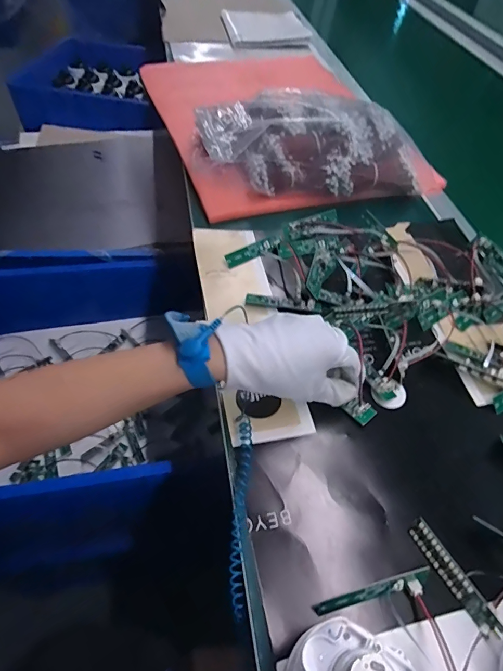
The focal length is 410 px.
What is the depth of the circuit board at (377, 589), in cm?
28.1
